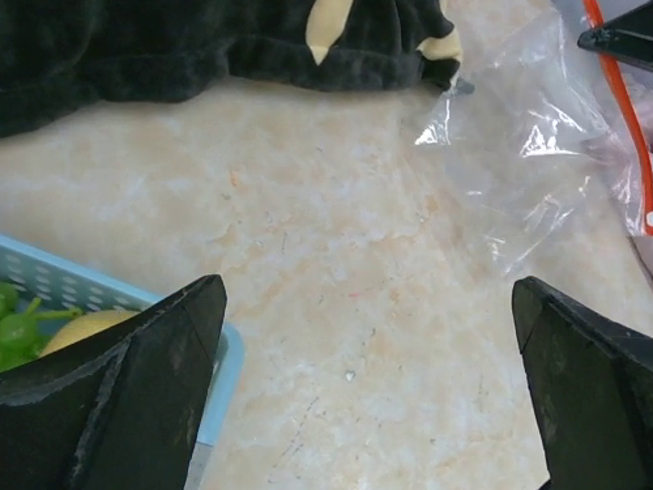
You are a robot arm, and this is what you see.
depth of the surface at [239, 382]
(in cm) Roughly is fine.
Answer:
Close to 38 cm.
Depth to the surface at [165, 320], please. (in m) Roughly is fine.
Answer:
0.11 m.
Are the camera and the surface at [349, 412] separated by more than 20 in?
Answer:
no
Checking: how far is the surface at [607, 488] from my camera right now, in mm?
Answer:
Close to 89 mm.
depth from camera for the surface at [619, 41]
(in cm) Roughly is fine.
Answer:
I'd estimate 46 cm.
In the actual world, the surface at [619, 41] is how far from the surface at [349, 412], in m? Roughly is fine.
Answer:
About 0.42 m apart.
